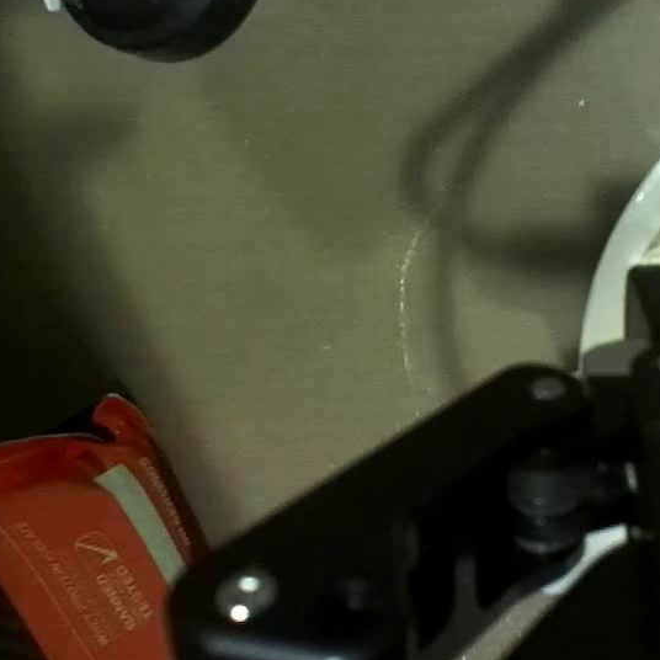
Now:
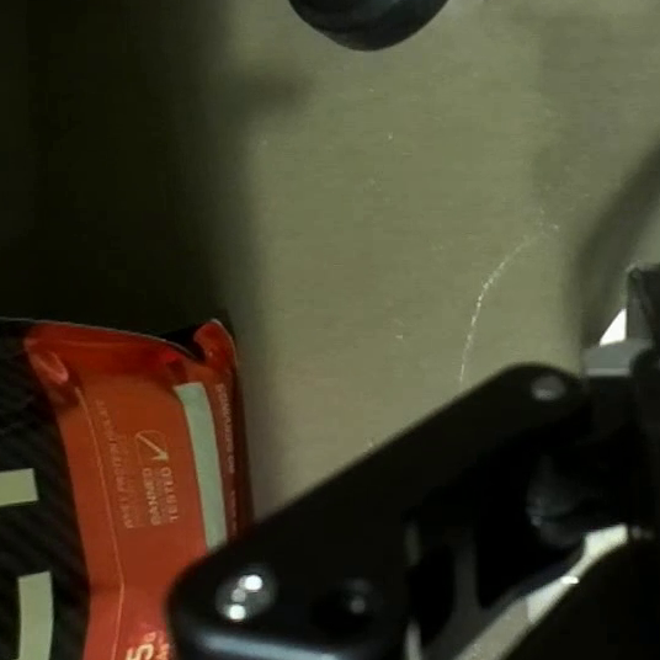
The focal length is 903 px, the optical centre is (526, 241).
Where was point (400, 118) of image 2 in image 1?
[251, 122]
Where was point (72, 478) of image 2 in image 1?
[21, 615]
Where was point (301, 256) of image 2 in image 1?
[186, 298]
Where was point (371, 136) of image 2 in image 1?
[223, 149]
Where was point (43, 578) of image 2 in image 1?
out of view
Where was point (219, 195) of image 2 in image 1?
[66, 260]
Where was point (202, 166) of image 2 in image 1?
[34, 235]
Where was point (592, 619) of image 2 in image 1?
on the gripper
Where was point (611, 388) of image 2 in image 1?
on the gripper
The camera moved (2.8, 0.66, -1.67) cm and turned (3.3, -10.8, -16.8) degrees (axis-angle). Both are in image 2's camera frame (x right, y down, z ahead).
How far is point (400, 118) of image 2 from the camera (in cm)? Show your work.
Match in image 1: (251, 122)
Lens distortion: small
Corrected for the turn = (251, 122) rotated by (-3.3, 10.8, 16.8) degrees = (464, 130)
Disparity in x = 464 - 400 = 64 px
Pixels from centre = 464 - 526 = -62 px
Depth = (focal length * move right - pixels from centre * move ahead) / disparity = (903 * 2.8 - (-62) * (-1.67)) / 64 = (2528.4 - 103.54) / 64 = 2424.86 / 64 = 37.9 cm
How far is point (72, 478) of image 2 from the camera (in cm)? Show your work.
Match in image 1: (21, 615)
Lens distortion: small
Corrected for the turn = (21, 615) rotated by (-3.3, 10.8, 16.8) degrees = (131, 511)
Disparity in x = 131 - 72 = 59 px
Pixels from centre = 131 - 526 = -395 px
Depth = (focal length * move right - pixels from centre * move ahead) / disparity = (903 * 2.8 - (-395) * (-1.67)) / 59 = (2528.4 - 659.65) / 59 = 1868.75 / 59 = 31.7 cm
